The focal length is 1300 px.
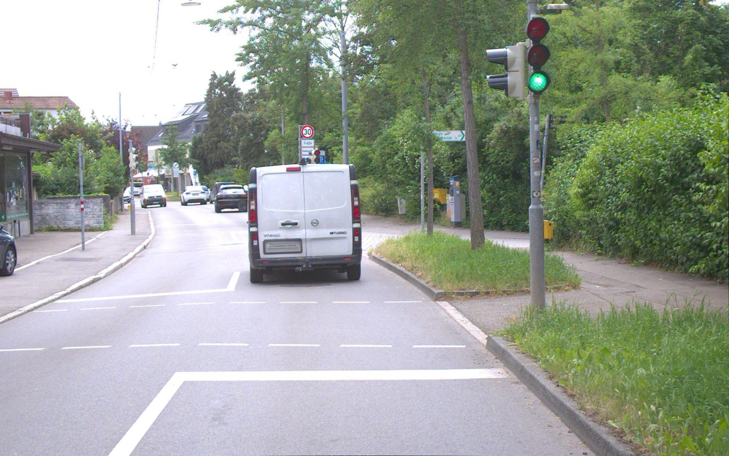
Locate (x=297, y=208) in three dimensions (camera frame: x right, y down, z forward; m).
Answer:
(-1.01, -0.23, 20.41)

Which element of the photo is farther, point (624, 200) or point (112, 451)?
point (624, 200)

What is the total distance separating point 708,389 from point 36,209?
47524 mm

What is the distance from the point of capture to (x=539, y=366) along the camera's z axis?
33.4 feet

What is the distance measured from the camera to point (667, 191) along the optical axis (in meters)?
21.6

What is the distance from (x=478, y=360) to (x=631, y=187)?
1240 cm

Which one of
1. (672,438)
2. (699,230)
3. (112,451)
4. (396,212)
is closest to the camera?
(672,438)

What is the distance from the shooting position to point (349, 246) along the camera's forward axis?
2047 centimetres

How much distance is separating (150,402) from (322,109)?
49178mm

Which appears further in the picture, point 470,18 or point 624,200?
point 624,200

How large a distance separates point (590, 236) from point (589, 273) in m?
6.57

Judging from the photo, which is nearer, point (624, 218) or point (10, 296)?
point (10, 296)

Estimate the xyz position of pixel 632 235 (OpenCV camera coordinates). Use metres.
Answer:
(4.87, 0.22, 23.42)

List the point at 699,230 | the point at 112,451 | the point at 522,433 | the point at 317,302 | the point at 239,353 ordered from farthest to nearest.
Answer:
the point at 699,230 > the point at 317,302 > the point at 239,353 > the point at 522,433 > the point at 112,451

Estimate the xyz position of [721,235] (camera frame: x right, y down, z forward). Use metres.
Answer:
(5.16, 0.17, 18.67)

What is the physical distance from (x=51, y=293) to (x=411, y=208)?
32147mm

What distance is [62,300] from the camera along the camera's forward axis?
19597 mm

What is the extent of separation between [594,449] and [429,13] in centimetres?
1431

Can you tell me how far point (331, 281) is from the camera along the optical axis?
2144 cm

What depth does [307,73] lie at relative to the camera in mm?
55175

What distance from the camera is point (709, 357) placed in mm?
8025

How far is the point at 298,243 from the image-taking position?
66.9 ft

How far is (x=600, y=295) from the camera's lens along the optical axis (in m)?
17.6
